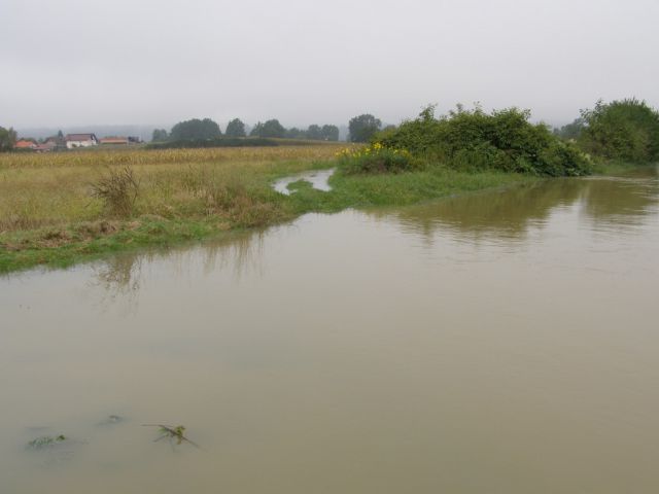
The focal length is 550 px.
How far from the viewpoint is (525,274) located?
788 centimetres

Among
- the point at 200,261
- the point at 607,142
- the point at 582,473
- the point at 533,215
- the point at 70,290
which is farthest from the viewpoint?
the point at 607,142

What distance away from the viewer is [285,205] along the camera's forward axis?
13688mm

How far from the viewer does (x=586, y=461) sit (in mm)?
3566

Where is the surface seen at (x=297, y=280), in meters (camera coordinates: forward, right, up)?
(7.77, -0.46, -0.47)

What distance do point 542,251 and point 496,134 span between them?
16.6 meters

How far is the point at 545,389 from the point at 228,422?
2.55m

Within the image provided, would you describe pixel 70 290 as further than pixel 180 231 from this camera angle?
No

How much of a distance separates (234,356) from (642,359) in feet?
12.3

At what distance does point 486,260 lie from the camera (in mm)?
8719

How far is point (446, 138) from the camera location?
976 inches

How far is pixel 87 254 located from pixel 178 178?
19.9 feet

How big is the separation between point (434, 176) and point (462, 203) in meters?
3.99

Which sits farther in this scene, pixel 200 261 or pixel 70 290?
pixel 200 261

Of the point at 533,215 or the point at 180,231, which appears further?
the point at 533,215

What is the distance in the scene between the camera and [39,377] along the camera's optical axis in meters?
4.88

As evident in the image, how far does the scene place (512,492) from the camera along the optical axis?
130 inches

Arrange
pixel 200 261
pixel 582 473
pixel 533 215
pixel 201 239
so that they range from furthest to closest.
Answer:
pixel 533 215 → pixel 201 239 → pixel 200 261 → pixel 582 473

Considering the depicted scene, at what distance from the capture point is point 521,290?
23.2 feet

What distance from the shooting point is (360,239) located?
1070 cm

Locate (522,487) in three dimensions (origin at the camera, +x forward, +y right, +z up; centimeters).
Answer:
(334, 117, -146)

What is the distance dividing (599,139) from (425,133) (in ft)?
53.2

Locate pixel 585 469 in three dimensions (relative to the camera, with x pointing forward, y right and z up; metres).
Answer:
(3.49, 1.62, -1.41)
